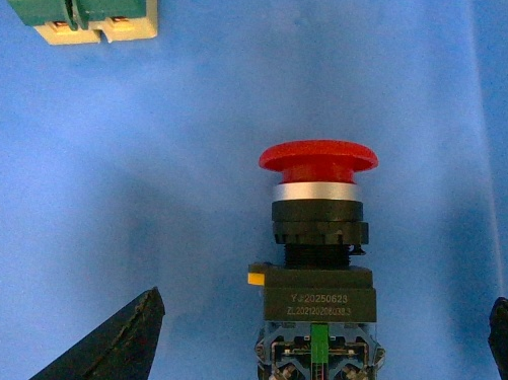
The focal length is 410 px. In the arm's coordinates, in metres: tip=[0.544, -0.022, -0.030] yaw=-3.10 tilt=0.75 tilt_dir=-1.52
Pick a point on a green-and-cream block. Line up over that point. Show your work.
Green-and-cream block: pixel (82, 1)
Going straight down, the gripper lands at: (315, 294)
Gap right in the image ≈ -0.077 m
Gap up in the image ≈ 0.095 m
Image right, in the arm's axes = (cos(yaw), sin(yaw)) = (cos(-3.10), sin(-3.10)) = (-0.999, -0.042)
Image up, in the arm's axes = (-sin(yaw), cos(yaw)) = (0.042, -0.999)
Move = gap right × image right + gap up × image up = -0.077 × (-0.999, -0.042) + 0.095 × (0.042, -0.999) = (0.081, -0.092) m
Goal = tip + move = (0.544, -0.022) + (0.081, -0.092) = (0.625, -0.114) m
Distance to move = √(0.081² + (-0.092)²) = 0.123 m
Lined up before the move (within 0.02 m)? 0.123 ≥ 0.02, so no
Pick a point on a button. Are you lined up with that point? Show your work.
Button: pixel (316, 264)
Going straight down, the gripper lands at: (315, 294)
Gap right in the image ≈ 0.001 m
Gap up in the image ≈ 0.009 m
Image right, in the arm's axes = (cos(yaw), sin(yaw)) = (cos(-3.10), sin(-3.10)) = (-0.999, -0.042)
Image up, in the arm's axes = (-sin(yaw), cos(yaw)) = (0.042, -0.999)
Move = gap right × image right + gap up × image up = 0.001 × (-0.999, -0.042) + 0.009 × (0.042, -0.999) = (-0.001, -0.009) m
Goal = tip + move = (0.544, -0.022) + (-0.001, -0.009) = (0.543, -0.031) m
Distance to move = √((-0.001)² + (-0.009)²) = 0.009 m
Lined up (within 0.02 m)? 0.009 < 0.02, so yes
